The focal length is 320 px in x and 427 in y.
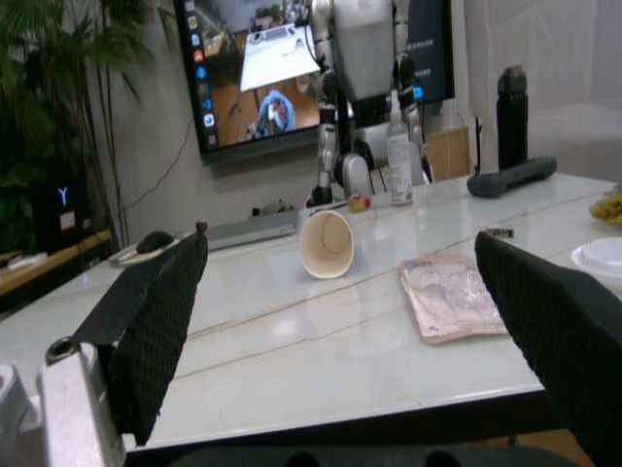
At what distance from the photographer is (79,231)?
1.596 meters

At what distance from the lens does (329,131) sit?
1.105m

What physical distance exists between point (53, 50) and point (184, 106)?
0.916 metres

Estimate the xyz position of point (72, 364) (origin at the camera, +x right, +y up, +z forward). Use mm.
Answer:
(-49, -20, 65)

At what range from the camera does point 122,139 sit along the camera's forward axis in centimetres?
257.9

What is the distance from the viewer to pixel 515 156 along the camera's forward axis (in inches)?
33.78

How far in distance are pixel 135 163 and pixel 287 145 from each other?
129.2cm

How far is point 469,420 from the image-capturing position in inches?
10.52

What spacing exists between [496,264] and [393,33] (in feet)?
3.750

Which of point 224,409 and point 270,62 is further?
point 270,62

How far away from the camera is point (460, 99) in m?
2.266

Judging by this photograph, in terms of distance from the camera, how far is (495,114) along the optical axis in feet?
6.210

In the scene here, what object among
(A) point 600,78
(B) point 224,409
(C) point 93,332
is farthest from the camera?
(A) point 600,78

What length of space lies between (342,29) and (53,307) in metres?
0.991

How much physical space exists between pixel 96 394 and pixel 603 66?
1.751 m

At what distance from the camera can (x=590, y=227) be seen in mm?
484

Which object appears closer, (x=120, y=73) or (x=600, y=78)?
(x=600, y=78)

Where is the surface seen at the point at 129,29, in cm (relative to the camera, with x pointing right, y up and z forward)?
(-134.1, 115.5, 234.6)

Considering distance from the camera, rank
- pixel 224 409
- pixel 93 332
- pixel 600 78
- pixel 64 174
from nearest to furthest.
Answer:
pixel 93 332, pixel 224 409, pixel 600 78, pixel 64 174

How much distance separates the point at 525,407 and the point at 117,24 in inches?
113.93

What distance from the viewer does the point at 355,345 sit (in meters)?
0.353

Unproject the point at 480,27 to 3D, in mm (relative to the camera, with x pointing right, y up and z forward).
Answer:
(1080, 967, 1943)
